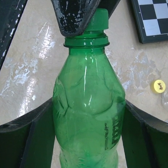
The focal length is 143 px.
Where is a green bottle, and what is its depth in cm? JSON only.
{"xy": [89, 113], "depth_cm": 9.4}
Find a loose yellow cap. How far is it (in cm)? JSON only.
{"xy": [158, 86], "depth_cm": 30.2}
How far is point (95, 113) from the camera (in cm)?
9.5
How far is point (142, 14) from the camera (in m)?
0.305
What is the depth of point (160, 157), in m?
0.062
